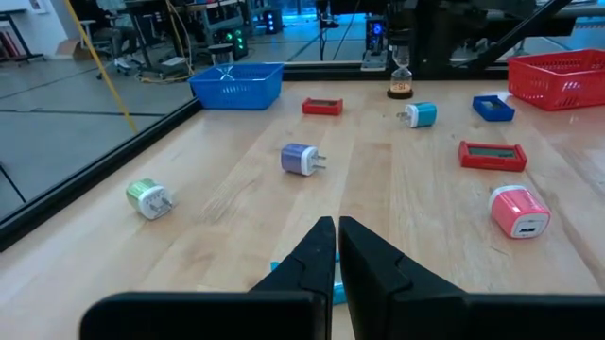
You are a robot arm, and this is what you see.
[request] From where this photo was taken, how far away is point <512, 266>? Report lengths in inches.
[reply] 8.9 in
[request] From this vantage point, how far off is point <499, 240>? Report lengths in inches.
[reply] 9.8 in
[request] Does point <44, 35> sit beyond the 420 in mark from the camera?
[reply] no
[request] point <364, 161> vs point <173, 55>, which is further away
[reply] point <173, 55>
